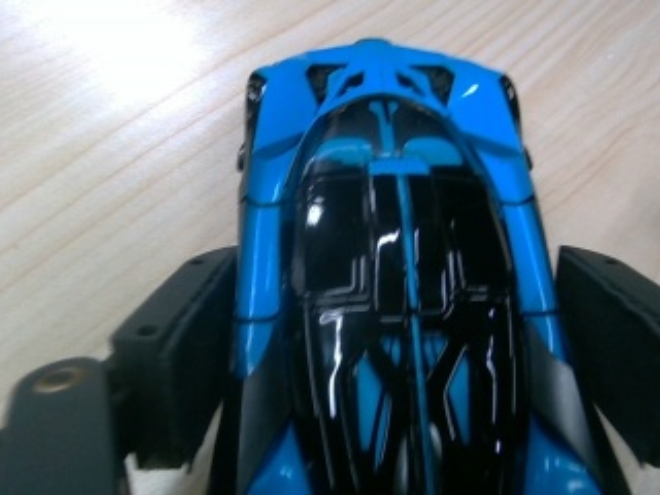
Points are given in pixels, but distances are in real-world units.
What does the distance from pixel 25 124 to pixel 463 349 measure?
139mm

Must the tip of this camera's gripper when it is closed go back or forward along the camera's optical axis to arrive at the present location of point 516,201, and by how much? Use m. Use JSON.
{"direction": "back", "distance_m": 0.027}

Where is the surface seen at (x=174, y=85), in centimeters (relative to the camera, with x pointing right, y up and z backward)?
(-4.9, 5.1, -14.3)

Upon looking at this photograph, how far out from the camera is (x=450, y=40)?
0.501 ft

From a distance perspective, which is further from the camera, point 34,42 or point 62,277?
point 34,42

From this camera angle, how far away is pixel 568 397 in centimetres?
7.0

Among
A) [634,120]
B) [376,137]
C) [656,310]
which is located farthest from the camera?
[634,120]

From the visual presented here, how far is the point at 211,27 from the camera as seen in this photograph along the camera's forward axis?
0.156m

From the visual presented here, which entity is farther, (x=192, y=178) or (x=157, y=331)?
(x=192, y=178)

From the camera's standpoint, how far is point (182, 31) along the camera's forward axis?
155 millimetres

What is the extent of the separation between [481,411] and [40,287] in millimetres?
104

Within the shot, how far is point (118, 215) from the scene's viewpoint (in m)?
0.121

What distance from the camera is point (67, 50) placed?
0.151m

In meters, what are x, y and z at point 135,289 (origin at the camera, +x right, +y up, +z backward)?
(-0.047, -0.010, -0.111)

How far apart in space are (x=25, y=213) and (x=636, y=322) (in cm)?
14.0

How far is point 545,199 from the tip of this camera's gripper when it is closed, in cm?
5.0

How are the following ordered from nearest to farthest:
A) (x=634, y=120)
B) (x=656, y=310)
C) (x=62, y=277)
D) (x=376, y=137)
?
(x=656, y=310), (x=376, y=137), (x=62, y=277), (x=634, y=120)

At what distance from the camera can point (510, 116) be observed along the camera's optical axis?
0.095 m

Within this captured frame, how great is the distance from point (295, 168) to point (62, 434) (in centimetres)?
5.7

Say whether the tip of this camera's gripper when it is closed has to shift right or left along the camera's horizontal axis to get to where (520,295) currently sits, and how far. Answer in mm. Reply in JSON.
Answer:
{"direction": "right", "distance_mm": 18}

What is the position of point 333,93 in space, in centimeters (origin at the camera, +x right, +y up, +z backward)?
(0.1, 3.4, -9.8)

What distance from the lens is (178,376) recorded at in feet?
0.211

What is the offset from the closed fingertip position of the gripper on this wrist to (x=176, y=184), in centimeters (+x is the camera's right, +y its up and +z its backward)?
(-5.8, 2.5, -1.3)

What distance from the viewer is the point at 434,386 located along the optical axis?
0.223 ft

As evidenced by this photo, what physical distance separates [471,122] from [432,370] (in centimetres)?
5.5

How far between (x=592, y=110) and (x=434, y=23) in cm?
6.2
